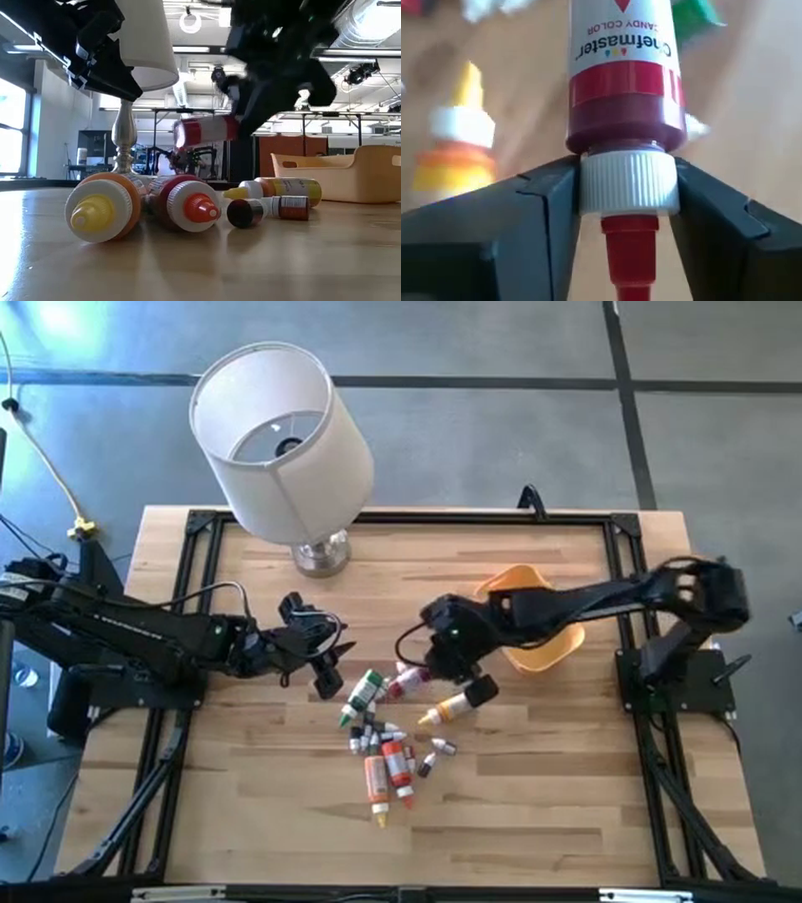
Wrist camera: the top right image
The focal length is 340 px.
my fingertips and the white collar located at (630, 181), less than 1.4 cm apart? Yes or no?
No.
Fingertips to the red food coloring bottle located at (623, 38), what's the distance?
Roughly 4.1 cm.
